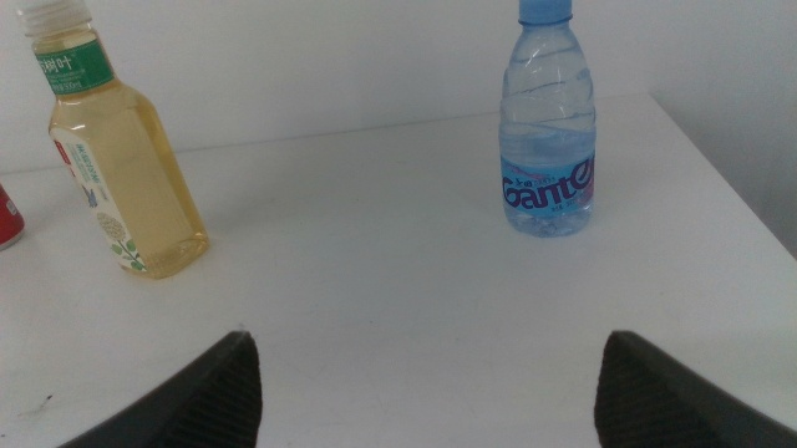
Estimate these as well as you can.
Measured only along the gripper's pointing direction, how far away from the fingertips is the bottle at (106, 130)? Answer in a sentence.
Projected onto the approach axis, the distance from the fingertips to the bottle at (106, 130) comes to 27.1 centimetres.
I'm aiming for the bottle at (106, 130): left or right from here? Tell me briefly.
The bottle at (106, 130) is positioned to the gripper's left.
